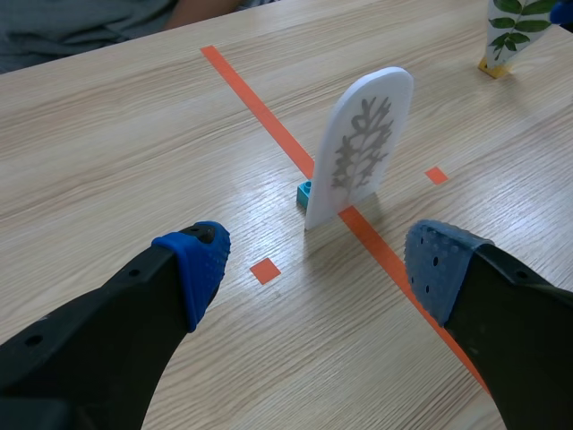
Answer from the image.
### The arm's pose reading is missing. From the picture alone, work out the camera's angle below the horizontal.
about 59°

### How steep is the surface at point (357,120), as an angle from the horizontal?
about 87°

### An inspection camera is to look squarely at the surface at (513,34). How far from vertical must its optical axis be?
about 77°

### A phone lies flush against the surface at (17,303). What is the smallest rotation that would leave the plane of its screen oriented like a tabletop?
about 0°

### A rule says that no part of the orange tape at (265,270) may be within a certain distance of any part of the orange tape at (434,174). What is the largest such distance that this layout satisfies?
about 19.0 cm

